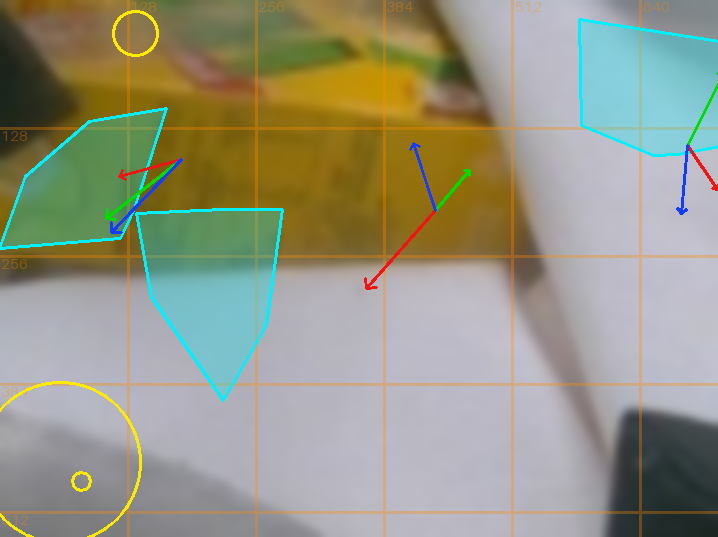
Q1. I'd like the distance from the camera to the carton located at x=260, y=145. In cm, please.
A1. 22.8 centimetres

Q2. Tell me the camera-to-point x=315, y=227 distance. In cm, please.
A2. 23.8 centimetres

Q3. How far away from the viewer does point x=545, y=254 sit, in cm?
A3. 20.2 centimetres

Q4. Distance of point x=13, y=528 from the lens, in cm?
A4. 14.2 centimetres

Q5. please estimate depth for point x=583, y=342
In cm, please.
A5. 18.8 centimetres

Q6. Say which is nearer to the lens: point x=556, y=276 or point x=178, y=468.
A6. Point x=178, y=468

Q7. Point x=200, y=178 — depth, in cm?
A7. 22.8 centimetres

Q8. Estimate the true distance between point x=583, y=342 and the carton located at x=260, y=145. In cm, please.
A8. 7.4 centimetres

